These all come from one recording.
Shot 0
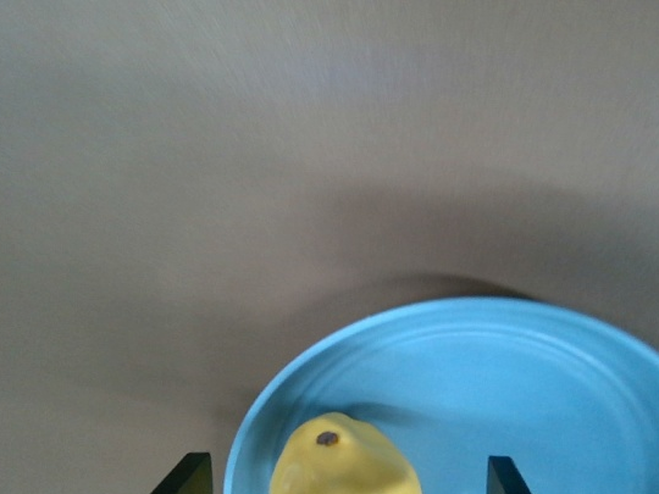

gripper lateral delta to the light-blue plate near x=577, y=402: right: 9 centimetres
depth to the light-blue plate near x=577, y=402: 19 centimetres
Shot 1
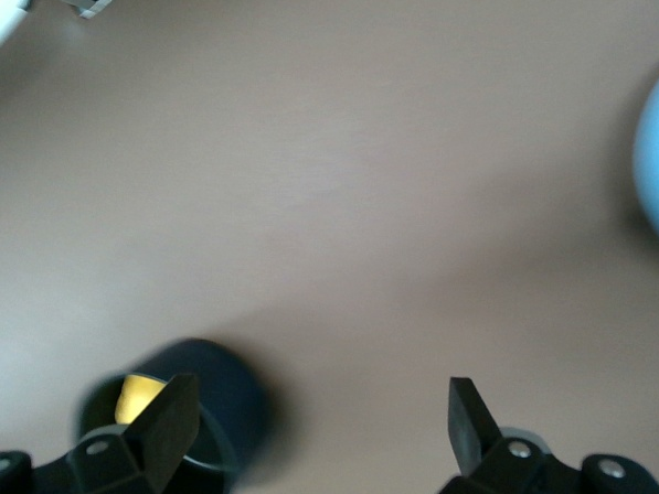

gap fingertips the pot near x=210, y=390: 26 centimetres
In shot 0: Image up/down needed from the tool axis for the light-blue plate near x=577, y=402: up
